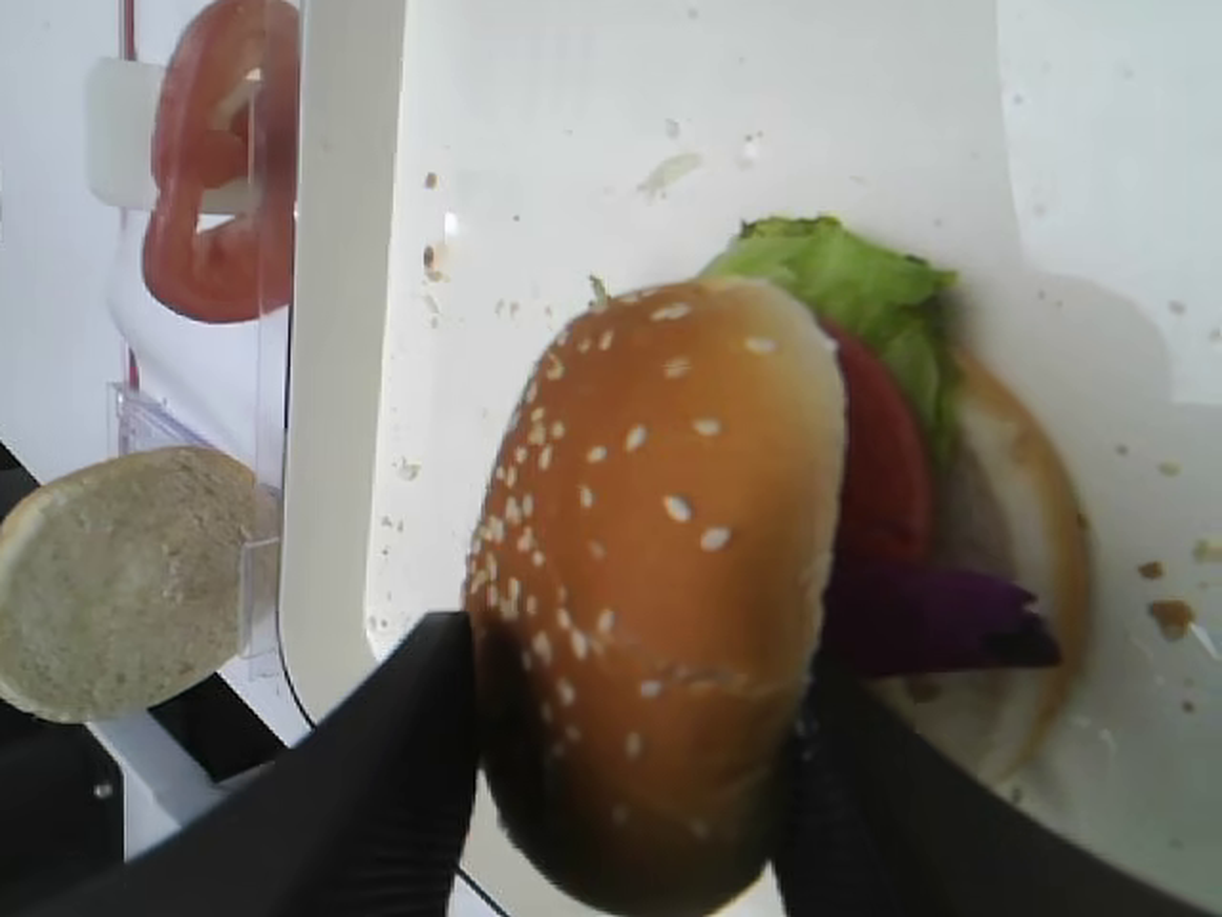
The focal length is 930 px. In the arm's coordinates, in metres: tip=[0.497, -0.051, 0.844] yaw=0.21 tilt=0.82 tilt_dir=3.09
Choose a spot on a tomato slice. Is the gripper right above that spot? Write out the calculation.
Tomato slice: at (881, 470)
Where the gripper would land: (614, 687)
Error right in the image: about 0.013 m
Error up in the image: about 0.025 m
Image right, in the arm's axes = (cos(yaw), sin(yaw)) = (cos(0.21), sin(0.21)) = (0.978, 0.208)
Image up, in the arm's axes = (-sin(yaw), cos(yaw)) = (-0.208, 0.978)
Move = error right * image right + error up * image up = 0.013 * (0.978, 0.208) + 0.025 * (-0.208, 0.978) = (0.008, 0.027) m
New position = tip + move = (0.497, -0.051) + (0.008, 0.027) = (0.505, -0.024) m
Distance to move = sqrt(0.008^2 + 0.027^2) = 0.028 m
Lined up (within 0.02 m)? 0.028 >= 0.02, so no
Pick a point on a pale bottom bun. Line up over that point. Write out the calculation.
Pale bottom bun: at (1022, 554)
Where the gripper would land: (614, 687)
Error right in the image: about 0.027 m
Error up in the image: about 0.012 m
Image right, in the arm's axes = (cos(yaw), sin(yaw)) = (cos(0.21), sin(0.21)) = (0.978, 0.208)
Image up, in the arm's axes = (-sin(yaw), cos(yaw)) = (-0.208, 0.978)
Move = error right * image right + error up * image up = 0.027 * (0.978, 0.208) + 0.012 * (-0.208, 0.978) = (0.024, 0.017) m
New position = tip + move = (0.497, -0.051) + (0.024, 0.017) = (0.521, -0.034) m
Distance to move = sqrt(0.024^2 + 0.017^2) = 0.029 m
Lined up already (within 0.02 m)? 0.029 >= 0.02, so no
